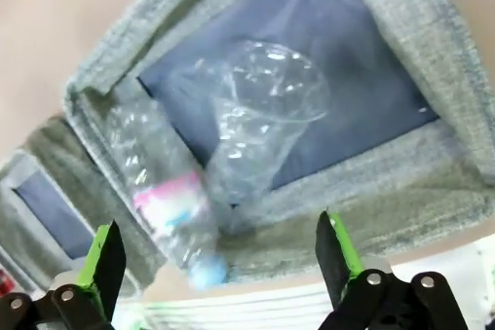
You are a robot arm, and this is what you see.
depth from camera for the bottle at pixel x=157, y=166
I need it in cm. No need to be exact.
34cm.
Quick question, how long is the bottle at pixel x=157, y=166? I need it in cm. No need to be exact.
19cm end to end.
